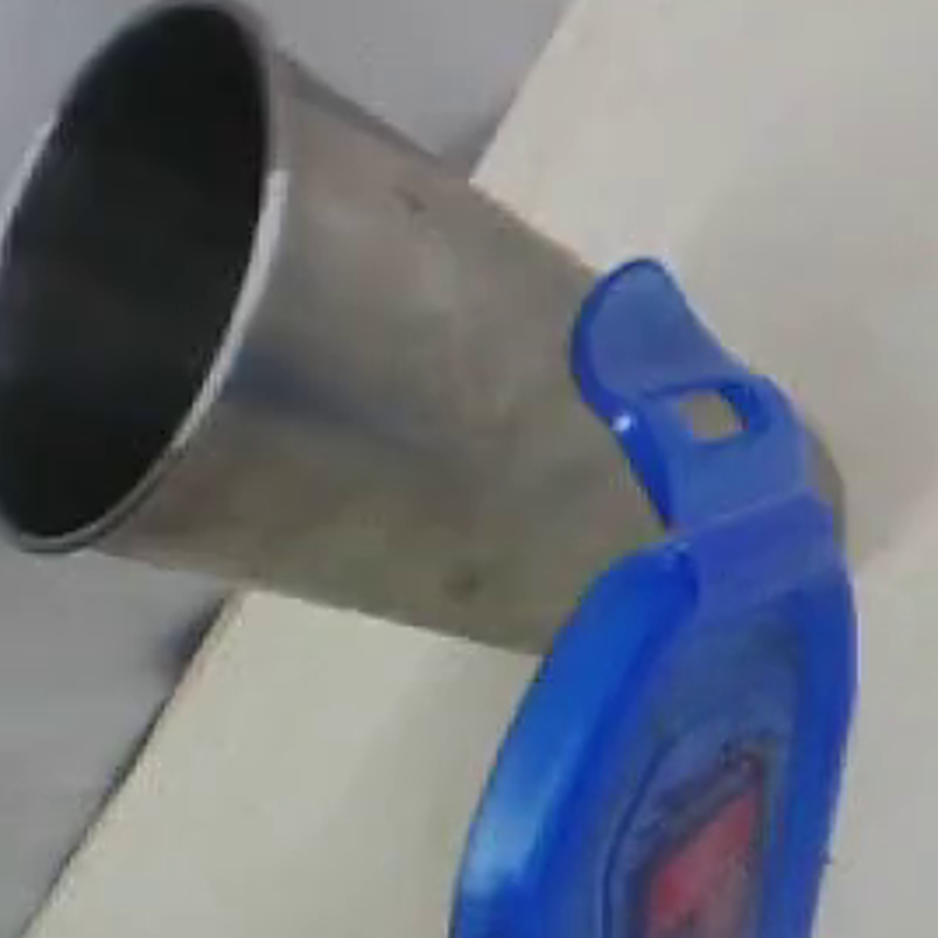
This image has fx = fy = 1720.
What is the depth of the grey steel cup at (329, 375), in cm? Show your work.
Real size ≈ 7.3 cm
Edge pixels: (285, 589), (381, 126)
Apparent size = √((381 - 285)² + (589 - 126)²) = 473 px
Distance = focal length × real size / apparent size = 1720 × 7.3 / 473 = 26.5 cm
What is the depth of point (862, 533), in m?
0.338
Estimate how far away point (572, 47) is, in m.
0.444
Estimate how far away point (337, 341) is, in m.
0.250
